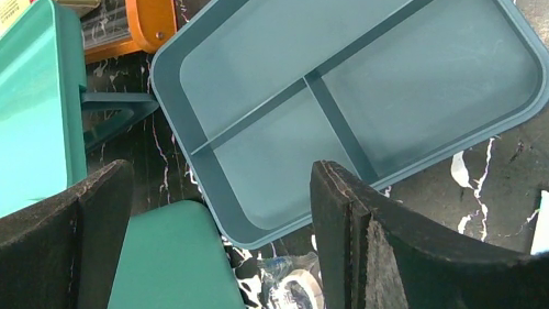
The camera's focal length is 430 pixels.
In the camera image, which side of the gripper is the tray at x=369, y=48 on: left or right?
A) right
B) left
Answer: A)
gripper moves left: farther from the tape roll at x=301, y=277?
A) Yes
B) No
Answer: A)
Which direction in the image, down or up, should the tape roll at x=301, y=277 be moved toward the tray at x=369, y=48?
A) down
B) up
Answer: B)
